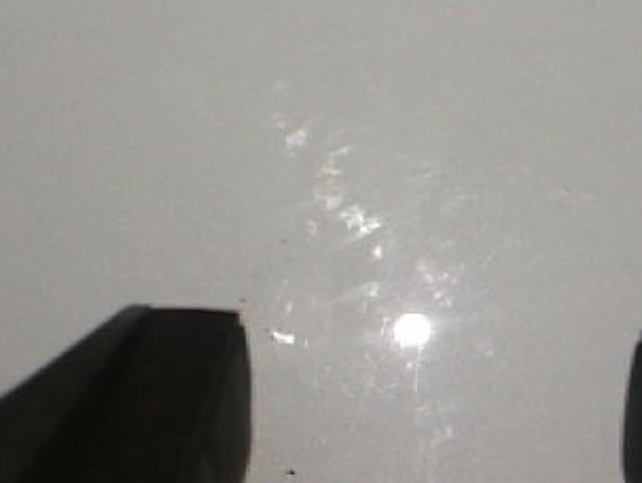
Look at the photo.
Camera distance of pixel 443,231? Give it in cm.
40.0 cm or so.
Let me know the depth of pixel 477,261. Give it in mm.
It's 391 mm away.
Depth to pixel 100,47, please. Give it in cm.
48.7 cm.
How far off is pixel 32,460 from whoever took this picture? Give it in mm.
The depth is 88 mm.
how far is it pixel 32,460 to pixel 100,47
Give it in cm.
Estimated: 42.0 cm.
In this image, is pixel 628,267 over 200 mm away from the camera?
Yes.
